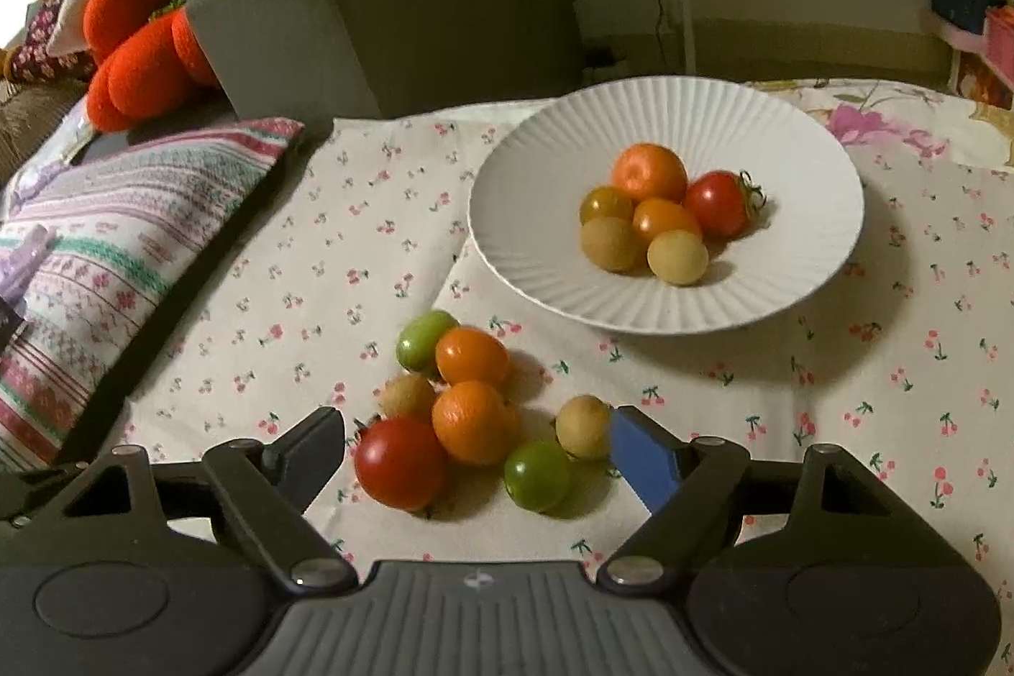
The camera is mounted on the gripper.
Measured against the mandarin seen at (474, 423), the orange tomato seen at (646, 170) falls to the right in the image.
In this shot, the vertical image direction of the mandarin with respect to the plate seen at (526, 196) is down.
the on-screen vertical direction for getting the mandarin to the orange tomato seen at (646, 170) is up
